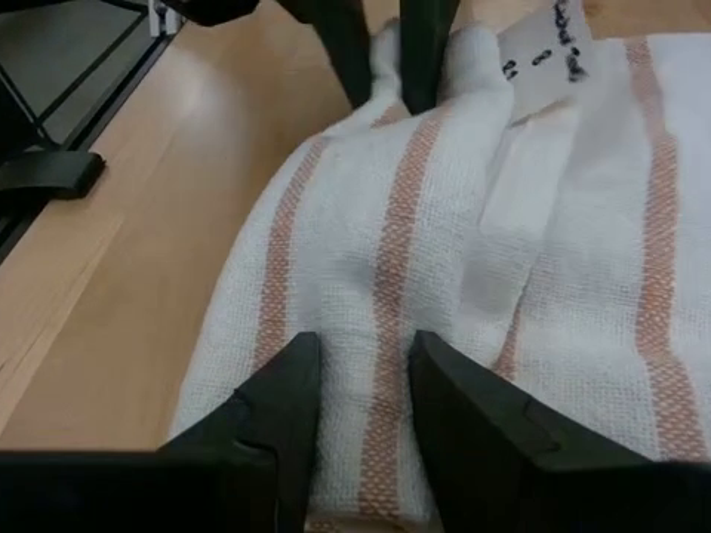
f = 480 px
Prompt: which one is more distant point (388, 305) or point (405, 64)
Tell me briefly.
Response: Point (405, 64), it's more distant.

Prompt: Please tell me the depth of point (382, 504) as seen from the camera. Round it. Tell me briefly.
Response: Maybe 8 cm.

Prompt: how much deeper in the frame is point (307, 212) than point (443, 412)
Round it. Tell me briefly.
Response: 3 cm, approximately.

